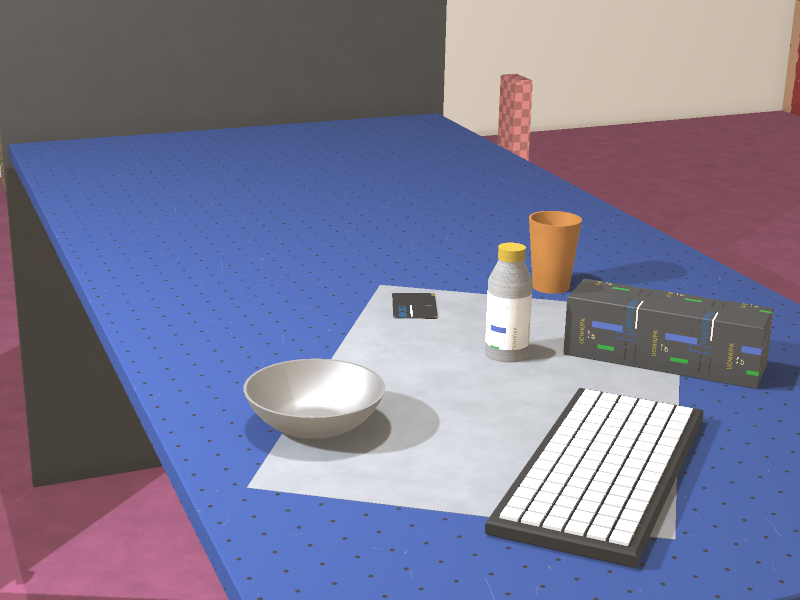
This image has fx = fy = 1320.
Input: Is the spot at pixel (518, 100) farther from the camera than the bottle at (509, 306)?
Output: Yes
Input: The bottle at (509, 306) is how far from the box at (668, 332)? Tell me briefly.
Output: Around 17 cm, point to point.
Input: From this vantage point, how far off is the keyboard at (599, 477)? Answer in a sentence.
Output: The camera is 119 cm from the keyboard at (599, 477).
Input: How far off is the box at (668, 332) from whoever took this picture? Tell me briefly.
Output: 143 cm.
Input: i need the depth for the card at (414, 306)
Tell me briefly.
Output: Depth: 162 cm.
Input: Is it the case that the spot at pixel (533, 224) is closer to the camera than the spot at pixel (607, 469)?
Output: No
